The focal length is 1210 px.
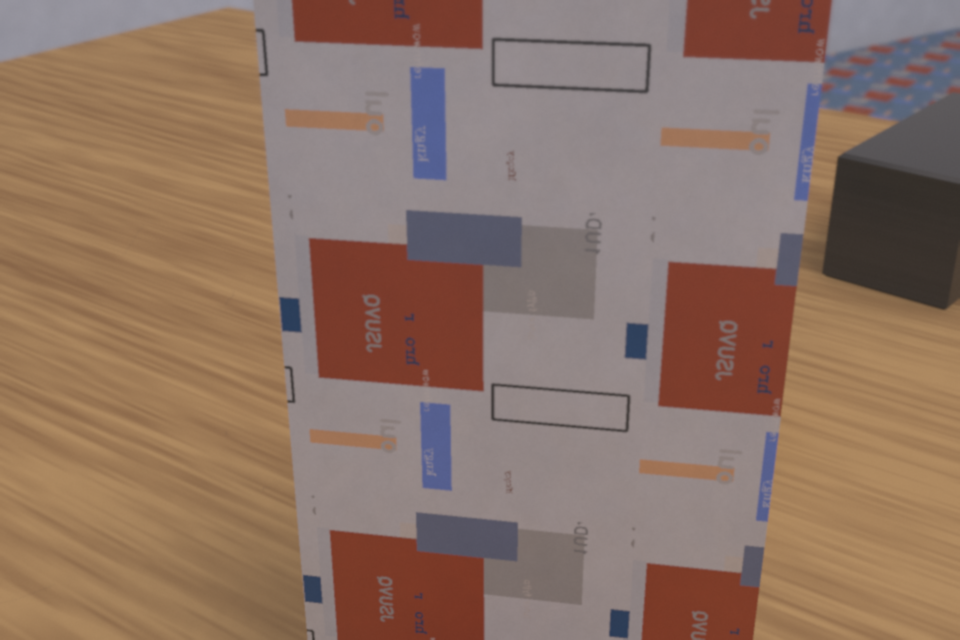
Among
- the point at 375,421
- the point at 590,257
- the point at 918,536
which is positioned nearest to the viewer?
the point at 590,257

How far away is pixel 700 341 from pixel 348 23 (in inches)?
2.93

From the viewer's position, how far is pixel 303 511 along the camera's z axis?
225 mm

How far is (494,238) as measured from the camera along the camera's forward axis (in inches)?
7.64

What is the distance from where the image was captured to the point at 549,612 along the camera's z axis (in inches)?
8.88

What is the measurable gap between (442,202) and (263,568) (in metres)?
0.16

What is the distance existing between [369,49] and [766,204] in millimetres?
65

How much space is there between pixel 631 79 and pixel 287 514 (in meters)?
0.20

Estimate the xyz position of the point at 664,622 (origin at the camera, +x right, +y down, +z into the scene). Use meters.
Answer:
(0.034, 0.055, 0.222)

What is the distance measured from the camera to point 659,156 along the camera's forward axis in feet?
0.60

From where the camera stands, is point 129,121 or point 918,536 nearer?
point 918,536

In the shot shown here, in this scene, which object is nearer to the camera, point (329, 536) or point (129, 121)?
point (329, 536)

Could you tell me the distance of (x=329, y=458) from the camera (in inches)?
8.61

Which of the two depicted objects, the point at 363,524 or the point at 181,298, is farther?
the point at 181,298

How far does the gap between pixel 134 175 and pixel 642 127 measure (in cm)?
45.6

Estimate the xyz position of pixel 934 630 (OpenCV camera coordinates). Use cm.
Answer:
(11.1, 7.6, 29.6)

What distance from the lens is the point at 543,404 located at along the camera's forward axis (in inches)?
8.11

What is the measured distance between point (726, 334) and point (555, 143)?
42 millimetres

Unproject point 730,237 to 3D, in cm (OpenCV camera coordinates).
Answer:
(3.9, -1.3, 18.7)

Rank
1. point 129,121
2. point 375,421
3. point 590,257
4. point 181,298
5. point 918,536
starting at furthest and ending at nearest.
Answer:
1. point 129,121
2. point 181,298
3. point 918,536
4. point 375,421
5. point 590,257

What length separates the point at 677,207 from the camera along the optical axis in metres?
0.19

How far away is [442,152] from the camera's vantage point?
7.45 inches

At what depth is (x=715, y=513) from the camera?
0.21 m
